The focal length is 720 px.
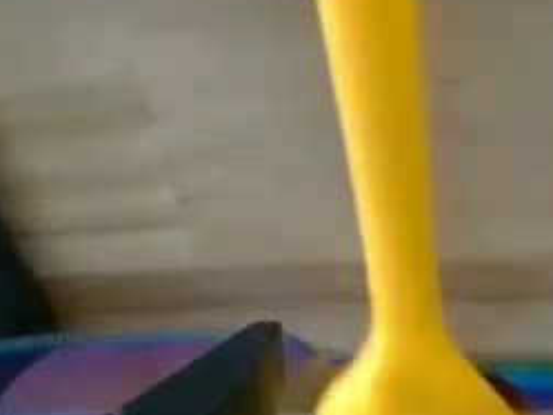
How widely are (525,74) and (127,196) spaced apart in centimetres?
7.6

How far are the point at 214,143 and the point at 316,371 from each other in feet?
0.14

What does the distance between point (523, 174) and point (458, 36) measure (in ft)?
0.09

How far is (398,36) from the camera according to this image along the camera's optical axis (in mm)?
87

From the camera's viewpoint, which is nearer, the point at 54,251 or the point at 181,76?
the point at 181,76

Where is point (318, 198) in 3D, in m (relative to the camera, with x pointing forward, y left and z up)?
(0.129, -0.008, 0.002)

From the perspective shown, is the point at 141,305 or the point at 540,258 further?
the point at 141,305

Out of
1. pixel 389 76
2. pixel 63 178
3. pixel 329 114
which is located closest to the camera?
pixel 389 76

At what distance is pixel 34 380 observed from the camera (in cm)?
14.6

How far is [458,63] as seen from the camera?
0.358 ft

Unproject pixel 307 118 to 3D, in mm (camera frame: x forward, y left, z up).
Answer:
(121, -6, 15)

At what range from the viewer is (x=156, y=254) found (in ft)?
0.48

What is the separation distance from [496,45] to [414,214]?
0.03 m

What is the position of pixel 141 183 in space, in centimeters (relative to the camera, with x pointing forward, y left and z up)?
(13.8, 2.4, 0.4)

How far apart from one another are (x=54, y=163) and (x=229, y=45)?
0.04 metres

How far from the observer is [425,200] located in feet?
0.33

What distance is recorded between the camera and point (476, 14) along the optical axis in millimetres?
104

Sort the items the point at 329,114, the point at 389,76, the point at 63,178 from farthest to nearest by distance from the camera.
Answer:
the point at 63,178, the point at 329,114, the point at 389,76

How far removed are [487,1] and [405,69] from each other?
24 millimetres

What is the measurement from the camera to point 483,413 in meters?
0.11

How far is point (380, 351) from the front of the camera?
11.3 cm

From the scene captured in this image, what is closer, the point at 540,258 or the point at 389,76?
the point at 389,76

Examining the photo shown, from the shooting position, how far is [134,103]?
0.13 m
